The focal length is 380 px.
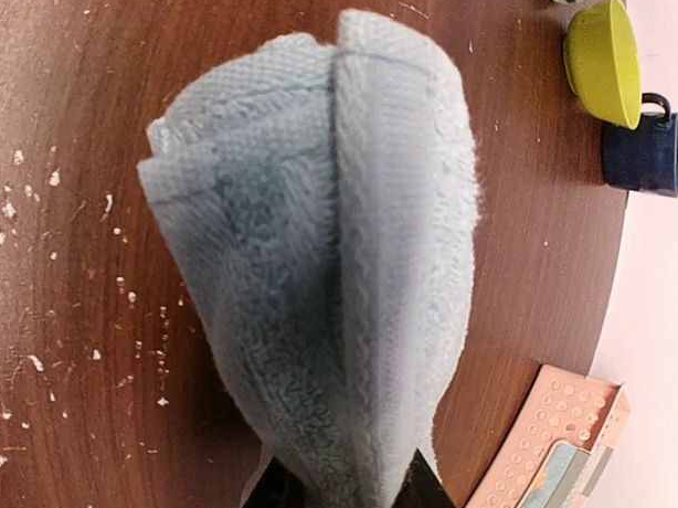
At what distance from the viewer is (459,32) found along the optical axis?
16.4 centimetres

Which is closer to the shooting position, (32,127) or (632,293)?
(32,127)

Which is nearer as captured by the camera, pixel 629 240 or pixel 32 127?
pixel 32 127

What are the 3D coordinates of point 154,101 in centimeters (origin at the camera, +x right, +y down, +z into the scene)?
(-5.5, -4.5, 9.6)

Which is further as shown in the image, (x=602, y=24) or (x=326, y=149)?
(x=602, y=24)

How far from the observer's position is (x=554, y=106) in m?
0.236

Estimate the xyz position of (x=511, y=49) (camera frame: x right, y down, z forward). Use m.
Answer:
(0.108, -0.128, 0.193)

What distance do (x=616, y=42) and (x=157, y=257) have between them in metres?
0.388

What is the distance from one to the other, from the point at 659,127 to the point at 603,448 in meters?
0.436

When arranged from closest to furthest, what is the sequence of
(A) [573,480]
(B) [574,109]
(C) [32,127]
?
(C) [32,127] < (A) [573,480] < (B) [574,109]

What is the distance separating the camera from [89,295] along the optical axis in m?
0.096

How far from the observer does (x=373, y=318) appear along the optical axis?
0.177ft

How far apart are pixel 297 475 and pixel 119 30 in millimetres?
123

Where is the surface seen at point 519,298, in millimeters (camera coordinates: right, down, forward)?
(128, 32, 244)

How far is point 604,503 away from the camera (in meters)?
0.405

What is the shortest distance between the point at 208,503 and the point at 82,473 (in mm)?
56

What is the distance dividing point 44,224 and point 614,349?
63.0 centimetres

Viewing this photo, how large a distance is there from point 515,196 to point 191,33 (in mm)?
200

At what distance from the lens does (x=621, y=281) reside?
0.443 m

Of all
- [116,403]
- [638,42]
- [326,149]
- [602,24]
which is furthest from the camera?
[638,42]

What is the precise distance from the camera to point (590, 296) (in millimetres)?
362

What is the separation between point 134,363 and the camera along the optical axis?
0.107 meters

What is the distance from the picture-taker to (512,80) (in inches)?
7.77
